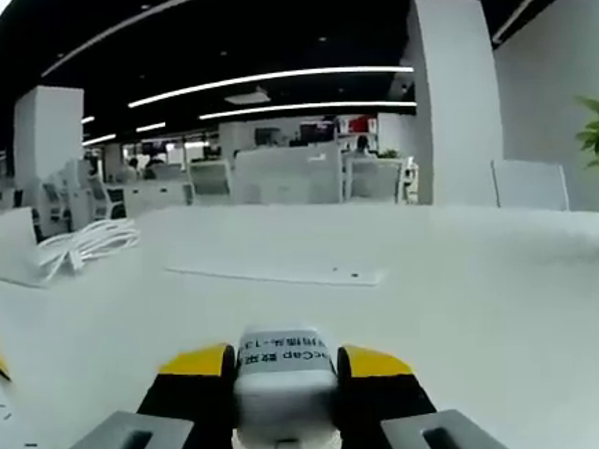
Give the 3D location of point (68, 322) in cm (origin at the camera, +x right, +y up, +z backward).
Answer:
(-23.5, -10.2, -21.6)

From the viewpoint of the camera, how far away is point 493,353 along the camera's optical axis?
0.566ft

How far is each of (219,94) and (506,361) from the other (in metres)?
5.058

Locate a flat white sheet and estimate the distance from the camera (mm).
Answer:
[273, 274], 361 mm

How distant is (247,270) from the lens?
14.78 inches

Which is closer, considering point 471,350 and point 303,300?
point 471,350

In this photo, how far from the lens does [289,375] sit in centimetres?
8.3

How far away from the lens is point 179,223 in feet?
2.237

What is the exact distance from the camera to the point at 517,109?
249.3 centimetres

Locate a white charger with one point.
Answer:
[284,398]

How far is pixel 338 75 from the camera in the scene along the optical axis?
14.646 ft

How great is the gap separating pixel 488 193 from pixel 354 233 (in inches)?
91.50

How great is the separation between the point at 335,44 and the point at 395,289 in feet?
13.563

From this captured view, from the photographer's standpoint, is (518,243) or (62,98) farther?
(62,98)

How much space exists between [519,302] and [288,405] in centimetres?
28.7

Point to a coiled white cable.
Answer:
(87, 244)

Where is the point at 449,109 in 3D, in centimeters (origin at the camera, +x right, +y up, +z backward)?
(130.0, 98.2, -212.9)

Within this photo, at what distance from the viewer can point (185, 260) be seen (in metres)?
0.416

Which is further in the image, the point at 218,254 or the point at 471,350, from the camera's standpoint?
the point at 218,254

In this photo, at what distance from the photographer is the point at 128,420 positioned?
0.164 ft
